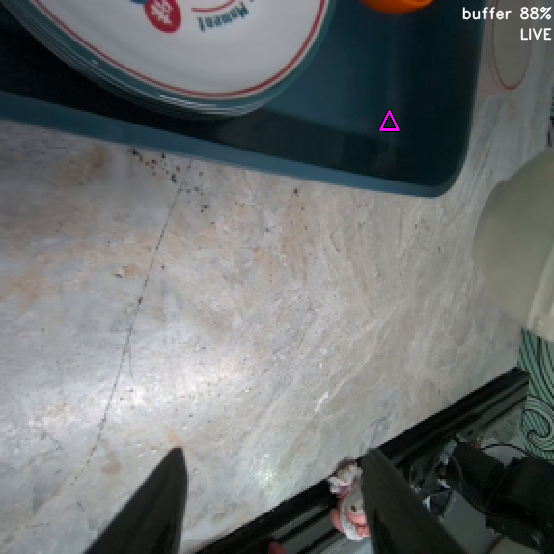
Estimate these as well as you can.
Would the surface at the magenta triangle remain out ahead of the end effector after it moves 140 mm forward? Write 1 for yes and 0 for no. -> 1
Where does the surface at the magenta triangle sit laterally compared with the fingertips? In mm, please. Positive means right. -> +114
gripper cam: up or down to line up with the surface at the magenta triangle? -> up
